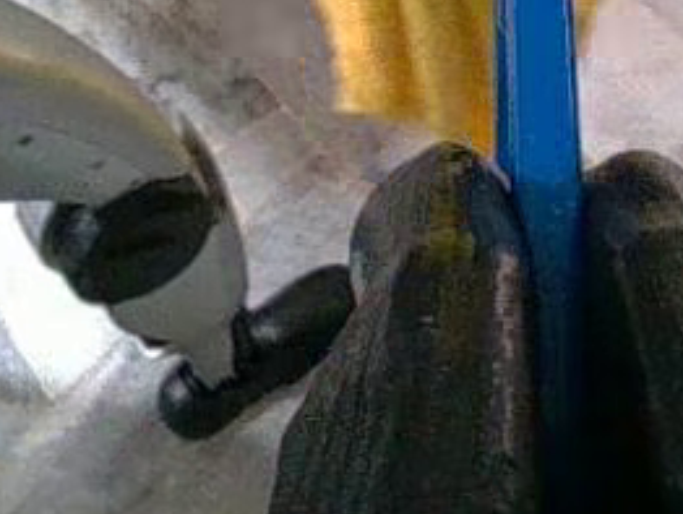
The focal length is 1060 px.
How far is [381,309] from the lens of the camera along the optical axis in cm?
7.1

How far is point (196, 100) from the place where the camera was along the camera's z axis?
3.087 ft

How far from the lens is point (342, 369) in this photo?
0.070 m

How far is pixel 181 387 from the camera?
82.0cm

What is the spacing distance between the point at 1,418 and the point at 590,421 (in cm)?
87.2

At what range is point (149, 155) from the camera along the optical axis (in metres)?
0.489

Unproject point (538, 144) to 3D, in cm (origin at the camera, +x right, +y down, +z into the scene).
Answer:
(1.7, -1.0, 8.8)

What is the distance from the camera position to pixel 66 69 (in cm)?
42.8

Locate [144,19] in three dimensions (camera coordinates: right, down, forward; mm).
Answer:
(-178, -220, 983)

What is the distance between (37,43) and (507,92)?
0.355m

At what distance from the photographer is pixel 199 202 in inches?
21.16

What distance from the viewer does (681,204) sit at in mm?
80

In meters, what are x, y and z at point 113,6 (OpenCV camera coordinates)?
(-0.209, -0.234, 0.996)

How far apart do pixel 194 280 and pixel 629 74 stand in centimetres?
46.2

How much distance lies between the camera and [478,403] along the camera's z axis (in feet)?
0.204
